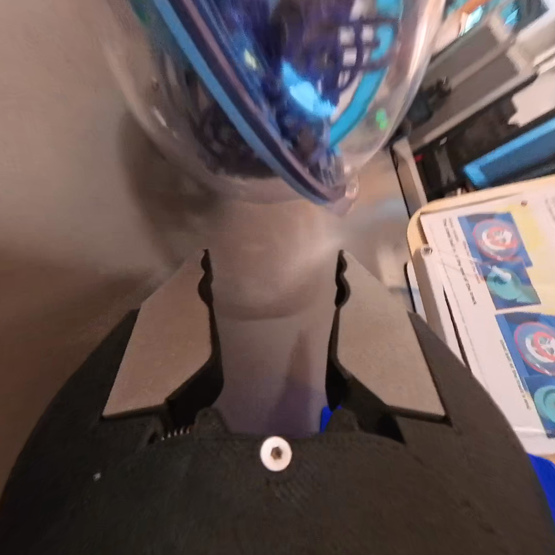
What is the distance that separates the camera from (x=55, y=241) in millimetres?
116

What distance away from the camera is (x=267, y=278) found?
0.202 m

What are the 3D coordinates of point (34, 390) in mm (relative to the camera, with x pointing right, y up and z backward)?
(-93, -44, -99)

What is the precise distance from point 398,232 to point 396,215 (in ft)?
0.118

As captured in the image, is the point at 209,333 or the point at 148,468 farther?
the point at 209,333

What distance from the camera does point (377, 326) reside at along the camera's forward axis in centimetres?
8.5

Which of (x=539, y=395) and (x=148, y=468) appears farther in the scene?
(x=539, y=395)

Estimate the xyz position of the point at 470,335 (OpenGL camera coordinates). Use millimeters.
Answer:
(224, -67, -306)

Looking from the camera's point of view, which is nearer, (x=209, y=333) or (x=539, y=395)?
(x=209, y=333)

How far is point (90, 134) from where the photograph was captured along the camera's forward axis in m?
0.140

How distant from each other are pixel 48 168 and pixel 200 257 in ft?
0.277

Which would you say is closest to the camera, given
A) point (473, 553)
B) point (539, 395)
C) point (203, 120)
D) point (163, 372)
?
point (473, 553)

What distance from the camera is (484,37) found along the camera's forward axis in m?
0.684

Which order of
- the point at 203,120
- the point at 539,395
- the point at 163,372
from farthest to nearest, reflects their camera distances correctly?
the point at 539,395 → the point at 203,120 → the point at 163,372

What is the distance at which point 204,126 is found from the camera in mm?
102

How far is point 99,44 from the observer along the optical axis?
0.520 ft

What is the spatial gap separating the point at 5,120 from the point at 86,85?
1.98 inches

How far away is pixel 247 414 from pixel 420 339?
4.63 inches

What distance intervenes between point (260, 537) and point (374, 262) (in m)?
0.333

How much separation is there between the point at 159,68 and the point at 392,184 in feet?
1.622

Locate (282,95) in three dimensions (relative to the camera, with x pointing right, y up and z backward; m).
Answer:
(0.002, 0.062, -0.087)

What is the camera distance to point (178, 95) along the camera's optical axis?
0.313 feet

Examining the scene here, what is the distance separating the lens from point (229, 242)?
186 mm
